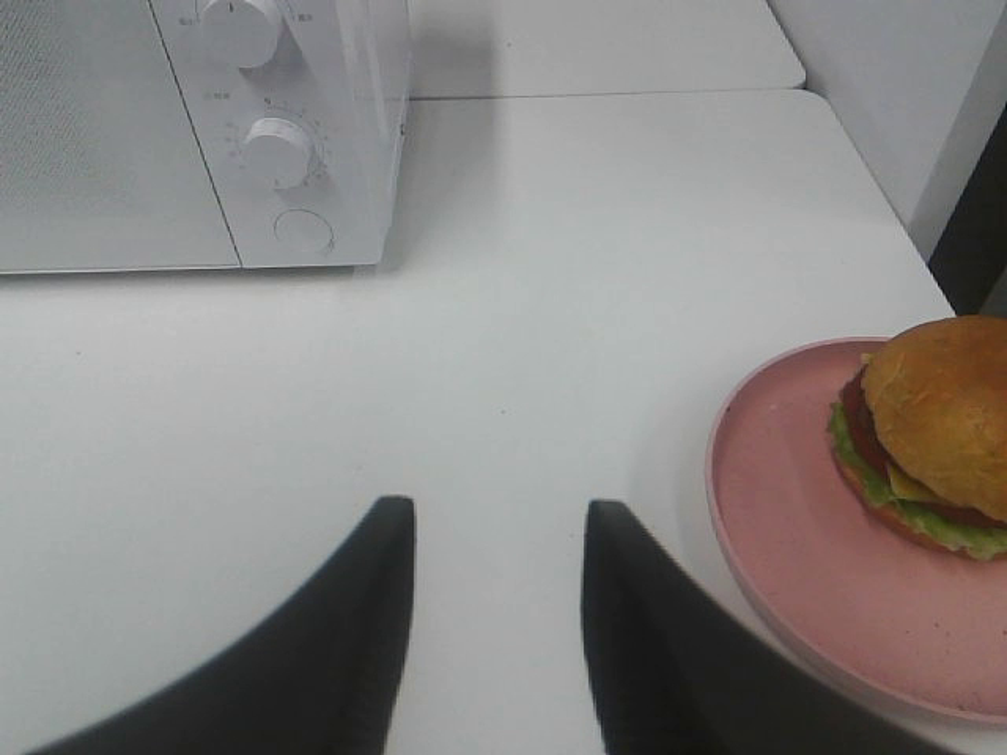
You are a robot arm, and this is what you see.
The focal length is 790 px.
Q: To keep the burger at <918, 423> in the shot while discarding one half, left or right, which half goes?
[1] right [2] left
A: 2
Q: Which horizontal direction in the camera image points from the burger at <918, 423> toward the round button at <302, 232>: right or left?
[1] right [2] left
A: 2
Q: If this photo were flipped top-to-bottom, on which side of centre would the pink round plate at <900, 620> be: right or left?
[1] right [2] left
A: 1
